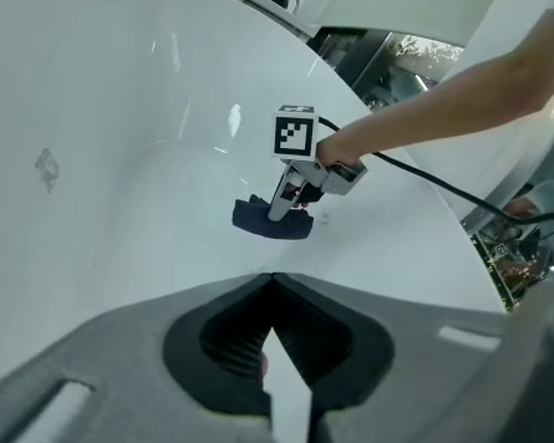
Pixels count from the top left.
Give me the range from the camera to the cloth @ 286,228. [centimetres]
I'd say 35.3 cm.
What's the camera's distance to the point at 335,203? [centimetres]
Around 40.3 cm.
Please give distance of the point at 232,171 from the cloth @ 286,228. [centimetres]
approx 39.8 cm
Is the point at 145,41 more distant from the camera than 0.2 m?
yes
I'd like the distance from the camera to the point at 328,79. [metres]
Estimated at 0.492 m.
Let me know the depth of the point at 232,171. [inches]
About 25.6 in.
